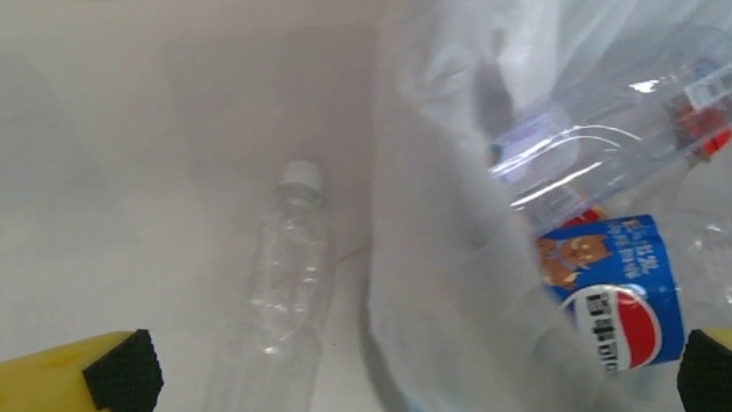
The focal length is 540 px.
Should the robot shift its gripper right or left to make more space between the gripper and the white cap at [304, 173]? right
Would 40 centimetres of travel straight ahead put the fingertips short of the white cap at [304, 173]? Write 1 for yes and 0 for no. 0
